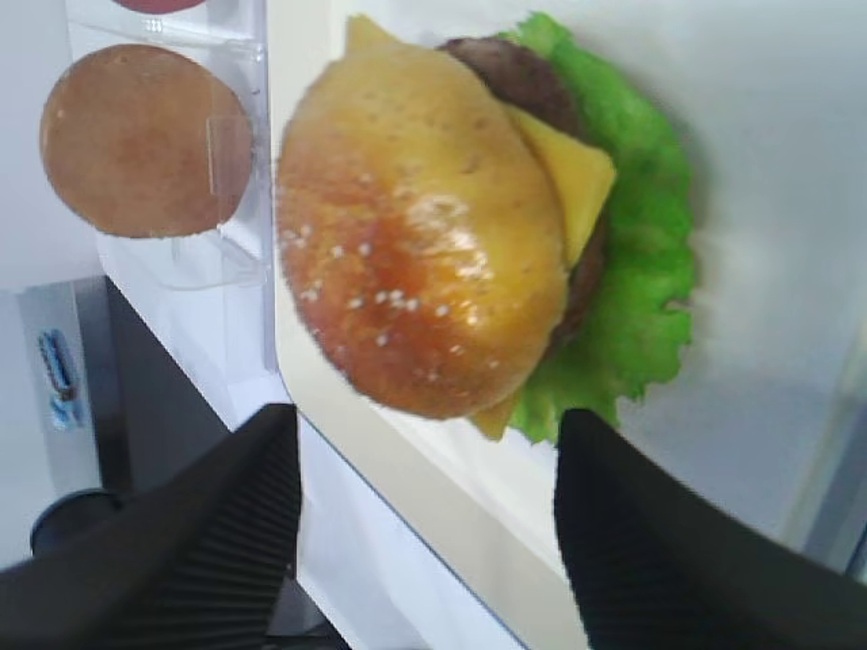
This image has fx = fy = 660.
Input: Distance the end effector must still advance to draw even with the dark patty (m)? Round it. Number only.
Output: 0.05
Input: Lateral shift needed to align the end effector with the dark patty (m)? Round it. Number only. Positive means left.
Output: -0.02
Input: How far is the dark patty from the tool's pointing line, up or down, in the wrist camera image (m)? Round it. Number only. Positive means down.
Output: -0.06
